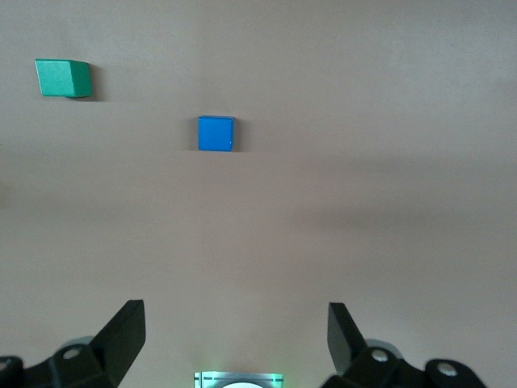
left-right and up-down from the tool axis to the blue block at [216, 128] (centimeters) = left by 5.3, up by 12.3
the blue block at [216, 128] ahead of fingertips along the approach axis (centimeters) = 32.4
